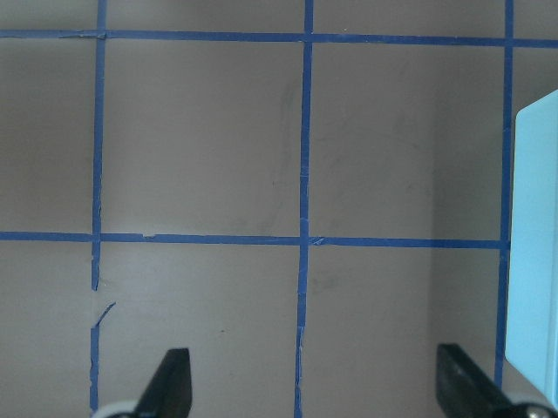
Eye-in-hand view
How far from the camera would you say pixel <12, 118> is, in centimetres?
~47.7 centimetres
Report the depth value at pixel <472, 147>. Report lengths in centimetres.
~47.9 centimetres
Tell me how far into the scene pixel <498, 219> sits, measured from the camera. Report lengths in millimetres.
~481 millimetres
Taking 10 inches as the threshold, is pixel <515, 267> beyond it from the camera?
yes
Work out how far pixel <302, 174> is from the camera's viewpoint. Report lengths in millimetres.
~479 millimetres
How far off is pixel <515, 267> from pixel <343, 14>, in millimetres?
~358 millimetres
